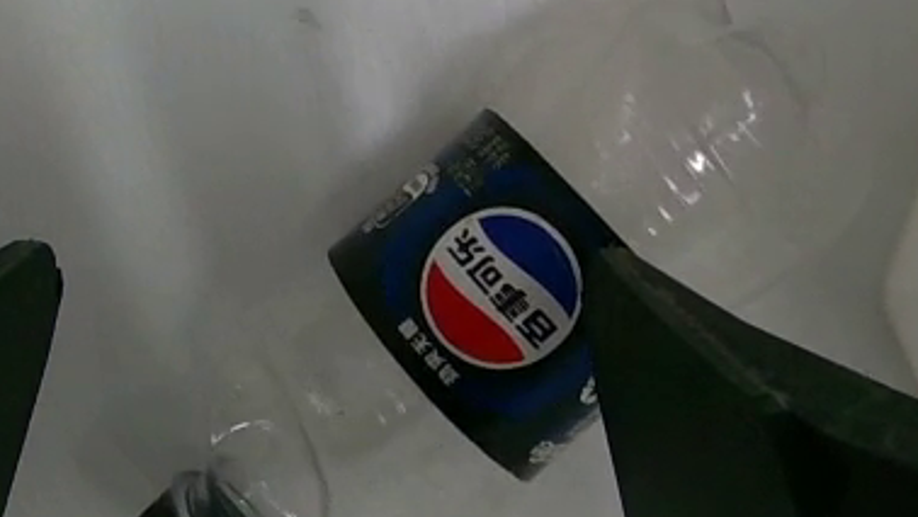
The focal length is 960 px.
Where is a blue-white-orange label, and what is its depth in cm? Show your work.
Position in the image: (467, 270)
Endpoints: (416, 377), (595, 214)
Span in pixels = sqrt((595 - 416)^2 + (377 - 214)^2) = 242 px
Actual span ≈ 4.0 cm
Depth = focal length * actual span / span in pixels = 960 * 4.0 / 242 = 15.9 cm
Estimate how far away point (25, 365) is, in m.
0.138
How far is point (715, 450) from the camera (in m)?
0.097
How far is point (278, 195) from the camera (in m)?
0.207
